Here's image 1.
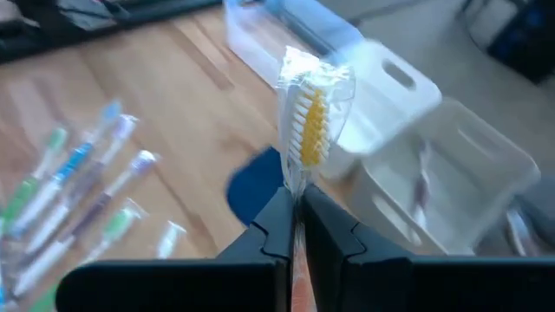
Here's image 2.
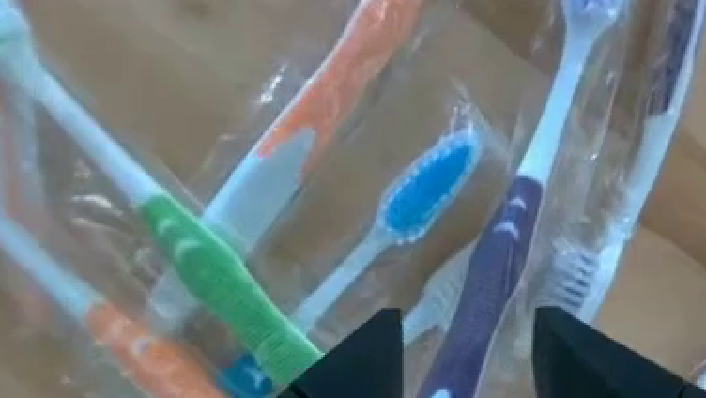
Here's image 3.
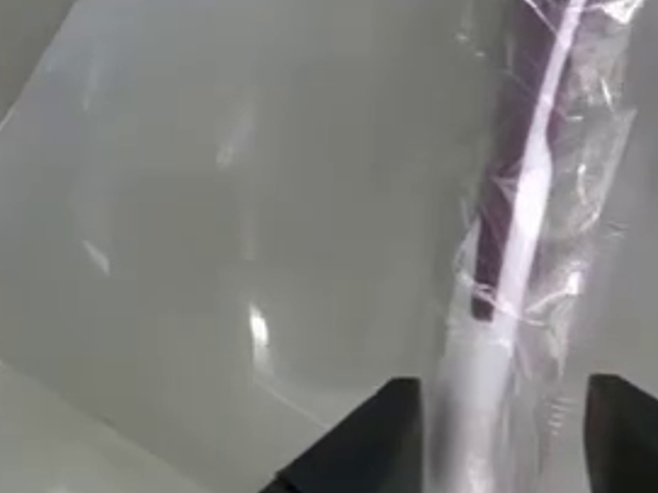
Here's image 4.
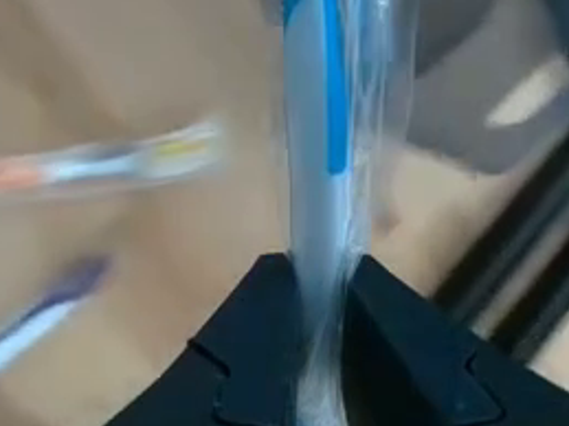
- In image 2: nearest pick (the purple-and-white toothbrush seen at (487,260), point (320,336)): The purple-and-white toothbrush seen at (487,260)
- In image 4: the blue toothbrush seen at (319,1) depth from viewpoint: 8.4 centimeters
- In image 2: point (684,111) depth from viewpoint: 14.2 centimeters
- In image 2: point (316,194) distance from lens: 14.6 centimeters
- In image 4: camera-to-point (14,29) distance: 24.2 centimeters
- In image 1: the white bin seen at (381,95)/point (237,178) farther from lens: The white bin seen at (381,95)
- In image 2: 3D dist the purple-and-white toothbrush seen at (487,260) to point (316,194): 4.3 centimeters
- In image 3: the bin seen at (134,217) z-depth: 13.8 centimeters
